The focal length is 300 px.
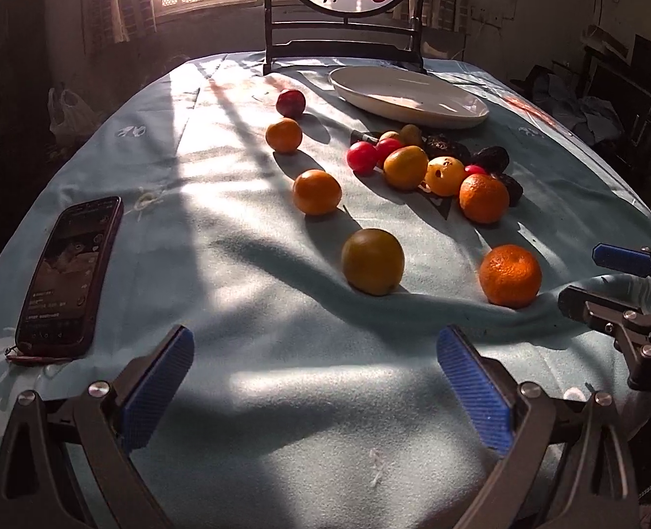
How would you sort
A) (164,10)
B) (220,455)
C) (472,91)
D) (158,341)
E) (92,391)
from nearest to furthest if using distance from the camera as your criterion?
(92,391)
(220,455)
(158,341)
(472,91)
(164,10)

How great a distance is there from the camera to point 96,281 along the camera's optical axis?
0.170 metres

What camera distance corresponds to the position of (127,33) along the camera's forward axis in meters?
0.714

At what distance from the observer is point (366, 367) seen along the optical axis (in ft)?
0.457

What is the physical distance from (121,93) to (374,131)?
1.339 metres

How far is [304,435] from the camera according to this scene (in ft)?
0.386

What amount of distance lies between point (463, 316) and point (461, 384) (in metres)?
0.080

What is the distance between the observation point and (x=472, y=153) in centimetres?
31.8

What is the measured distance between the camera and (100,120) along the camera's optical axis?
89.7 centimetres

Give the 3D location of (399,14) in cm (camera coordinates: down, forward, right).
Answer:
(-97.5, 85.6, 30.8)

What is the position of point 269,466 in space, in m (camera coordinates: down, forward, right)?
(0.089, 0.108, -0.023)

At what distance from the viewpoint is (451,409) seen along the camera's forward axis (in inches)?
4.78

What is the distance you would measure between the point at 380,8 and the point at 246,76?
1.107ft

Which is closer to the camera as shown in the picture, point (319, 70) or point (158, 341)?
point (158, 341)

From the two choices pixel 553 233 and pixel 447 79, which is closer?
pixel 553 233

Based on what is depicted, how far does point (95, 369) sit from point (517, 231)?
33.5 centimetres

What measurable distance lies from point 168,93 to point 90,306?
0.413 m

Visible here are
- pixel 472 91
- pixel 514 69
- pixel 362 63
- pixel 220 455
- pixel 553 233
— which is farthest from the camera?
pixel 514 69

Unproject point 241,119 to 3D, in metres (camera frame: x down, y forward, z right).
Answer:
(-0.186, 0.344, -0.109)

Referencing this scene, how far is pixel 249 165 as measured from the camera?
0.907 feet

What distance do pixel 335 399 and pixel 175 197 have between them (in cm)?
21.5

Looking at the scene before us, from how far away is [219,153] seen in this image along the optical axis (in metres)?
0.288

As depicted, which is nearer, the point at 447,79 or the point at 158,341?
the point at 158,341
